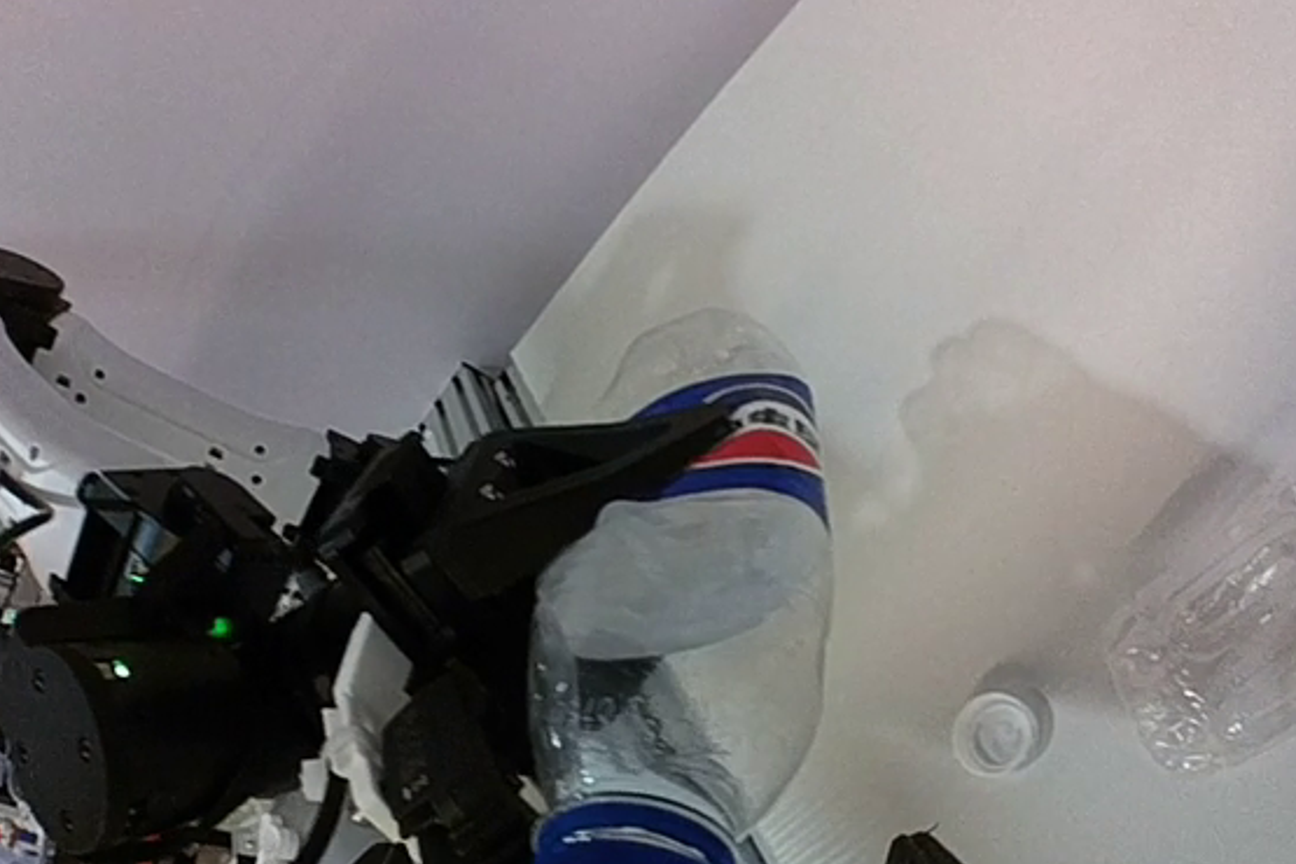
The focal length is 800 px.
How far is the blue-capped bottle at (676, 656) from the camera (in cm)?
15.5
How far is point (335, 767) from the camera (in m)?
0.153
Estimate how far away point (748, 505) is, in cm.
16.7
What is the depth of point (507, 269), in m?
0.697
